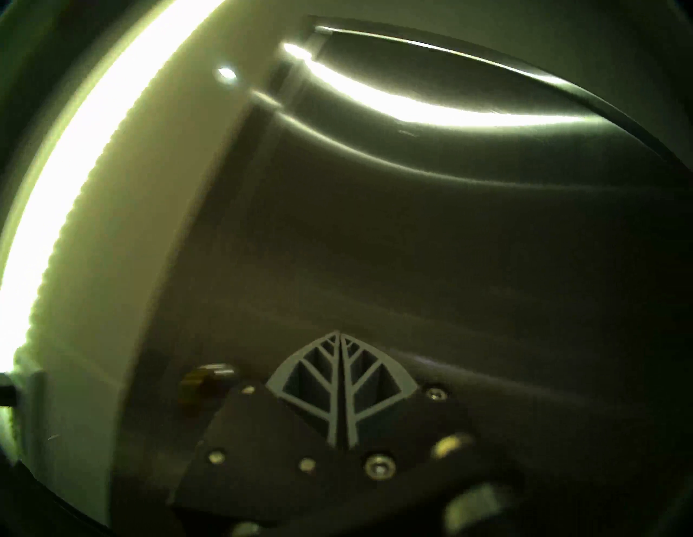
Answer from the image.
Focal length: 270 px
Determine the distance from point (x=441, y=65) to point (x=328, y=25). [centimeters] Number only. 10.1
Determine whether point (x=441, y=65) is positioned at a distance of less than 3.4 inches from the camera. no
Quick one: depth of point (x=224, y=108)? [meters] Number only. 0.174
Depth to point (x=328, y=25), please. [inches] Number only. 7.4
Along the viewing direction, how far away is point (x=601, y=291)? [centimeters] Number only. 12.5
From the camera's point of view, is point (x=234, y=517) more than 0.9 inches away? yes
